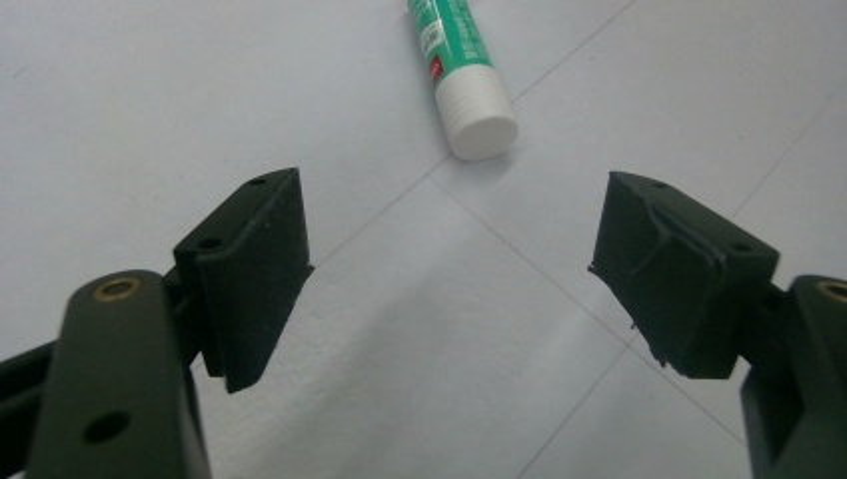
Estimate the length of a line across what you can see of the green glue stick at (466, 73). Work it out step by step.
Real size ≈ 2.2 cm
Opposite edges: (434, 84), (491, 66)
Size in the image = √((491 − 434)² + (84 − 66)²) = 60 px
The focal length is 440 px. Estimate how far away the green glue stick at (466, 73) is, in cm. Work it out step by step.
Depth = focal length × real size ÷ size in the image = 440 × 2.2 ÷ 60 = 16.1 cm
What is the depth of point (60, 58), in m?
0.205
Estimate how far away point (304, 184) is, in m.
0.169
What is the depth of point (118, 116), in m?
0.188
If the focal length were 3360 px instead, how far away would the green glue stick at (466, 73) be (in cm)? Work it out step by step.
Depth = focal length × real size ÷ size in the image = 3360 × 2.2 ÷ 60 = 123.2 cm
